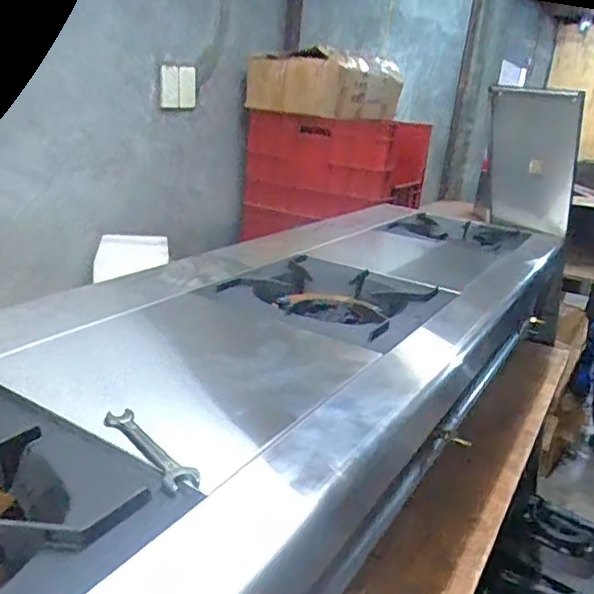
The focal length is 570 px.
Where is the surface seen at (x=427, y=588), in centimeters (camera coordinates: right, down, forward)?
(16.3, 36.4, 71.0)

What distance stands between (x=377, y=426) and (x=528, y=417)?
0.72 meters

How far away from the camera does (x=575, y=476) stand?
2.28 meters

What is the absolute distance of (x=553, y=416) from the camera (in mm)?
2407

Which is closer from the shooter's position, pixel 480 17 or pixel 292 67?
pixel 292 67

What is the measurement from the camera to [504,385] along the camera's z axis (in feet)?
4.01

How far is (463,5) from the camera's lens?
2.28 meters

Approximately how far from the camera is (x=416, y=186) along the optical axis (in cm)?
185.5

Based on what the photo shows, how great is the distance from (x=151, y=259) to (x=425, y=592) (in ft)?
3.24

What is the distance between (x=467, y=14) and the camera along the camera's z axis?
2365 mm

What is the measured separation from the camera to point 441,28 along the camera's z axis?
98.82 inches

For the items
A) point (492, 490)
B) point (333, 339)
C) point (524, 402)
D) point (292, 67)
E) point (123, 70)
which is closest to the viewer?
point (333, 339)

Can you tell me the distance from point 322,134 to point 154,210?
1.730 feet

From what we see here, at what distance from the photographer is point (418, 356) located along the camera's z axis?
1.44m

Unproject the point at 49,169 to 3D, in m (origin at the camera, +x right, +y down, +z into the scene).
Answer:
(-0.587, -0.302, 1.351)

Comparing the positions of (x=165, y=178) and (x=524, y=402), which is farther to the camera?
(x=165, y=178)

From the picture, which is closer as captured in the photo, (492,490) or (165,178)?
(492,490)

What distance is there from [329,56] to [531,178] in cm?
60.7

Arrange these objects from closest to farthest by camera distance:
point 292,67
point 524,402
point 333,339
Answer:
point 333,339
point 524,402
point 292,67

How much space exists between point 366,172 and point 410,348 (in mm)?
568

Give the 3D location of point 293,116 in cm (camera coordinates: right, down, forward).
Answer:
(-1.0, -53.6, 169.1)

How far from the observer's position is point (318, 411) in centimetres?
51.7

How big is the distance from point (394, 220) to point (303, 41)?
94.6 cm
